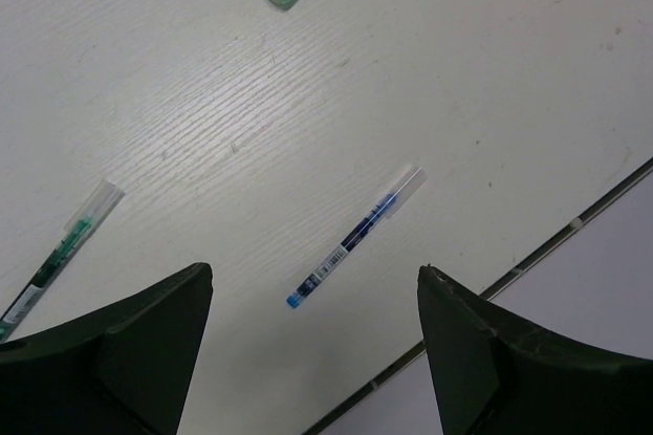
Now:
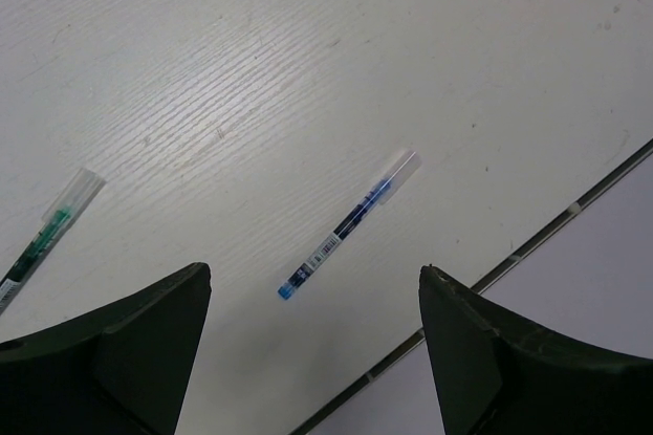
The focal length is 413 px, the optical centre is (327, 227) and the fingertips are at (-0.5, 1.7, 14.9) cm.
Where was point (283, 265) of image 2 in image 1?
[292, 275]
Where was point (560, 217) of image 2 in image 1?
[562, 232]
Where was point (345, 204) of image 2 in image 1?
[353, 217]
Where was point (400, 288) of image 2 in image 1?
[405, 298]
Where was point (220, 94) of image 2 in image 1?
[234, 111]
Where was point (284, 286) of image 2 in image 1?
[292, 295]
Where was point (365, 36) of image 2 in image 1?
[373, 56]
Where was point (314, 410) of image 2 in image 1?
[320, 416]
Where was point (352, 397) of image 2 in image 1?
[357, 404]
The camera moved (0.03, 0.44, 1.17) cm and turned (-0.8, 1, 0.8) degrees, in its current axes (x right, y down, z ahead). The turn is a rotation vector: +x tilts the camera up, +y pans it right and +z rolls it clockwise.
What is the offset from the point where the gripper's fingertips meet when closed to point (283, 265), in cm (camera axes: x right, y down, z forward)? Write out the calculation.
Same point in image 1: (292, 275)
Lens distortion: small
Corrected for the turn = (292, 275) rotated by (0.8, -1, -0.8) degrees = (285, 270)
Shift in y = 270 - 265 = 5 px, too small to triangulate
Estimated depth ~ 29.5 cm
Right of the camera = (x - centre x) * depth / focal length = (283 - 327) * 29.5 / 413 = -3.1 cm
Down from the camera = (y - centre y) * depth / focal length = (265 - 227) * 29.5 / 413 = 2.7 cm
From the fingertips = (right, down, depth) - fingertips = (-3.1, 2.7, 29.5) - (-0.5, 1.7, 14.9) = (-2.6, 1.0, 14.6) cm
Would closing now pinch that exact spot? no
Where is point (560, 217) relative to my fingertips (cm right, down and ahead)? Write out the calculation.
Same point in image 1: (562, 232)
Lens distortion: small
Corrected for the turn = (562, 232) rotated by (0.8, -1, -0.8) degrees = (553, 223)
Shift in x = 553 - 560 = -7 px, too small to triangulate
Estimated depth ~ 33.4 cm
Right of the camera ~ 19.0 cm
Down from the camera ~ -0.8 cm
From the fingertips = (right, down, depth) - fingertips = (19.0, -0.8, 33.4) - (-0.5, 1.7, 14.9) = (19.5, -2.5, 18.5) cm
Would closing now pinch that exact spot? no
